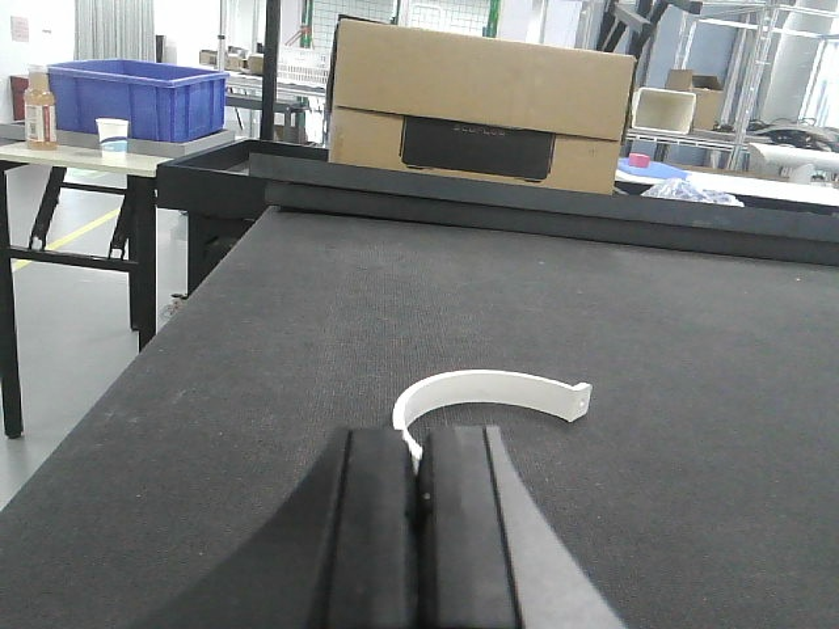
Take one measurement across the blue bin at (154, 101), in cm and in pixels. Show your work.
Real span ≈ 43.6 cm
Endpoints: (52, 91), (224, 108)
Span in the image = √((224 - 52)² + (108 - 91)²) = 173 px
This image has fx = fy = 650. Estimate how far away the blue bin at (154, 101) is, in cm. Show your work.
Depth = focal length × real span / span in the image = 650 × 43.6 / 173 = 163.8 cm
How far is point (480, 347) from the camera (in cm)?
58.0
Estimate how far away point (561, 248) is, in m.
0.955
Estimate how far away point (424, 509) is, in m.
0.090
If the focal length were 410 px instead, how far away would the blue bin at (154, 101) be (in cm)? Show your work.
Depth = focal length × real span / span in the image = 410 × 43.6 / 173 = 103.3 cm
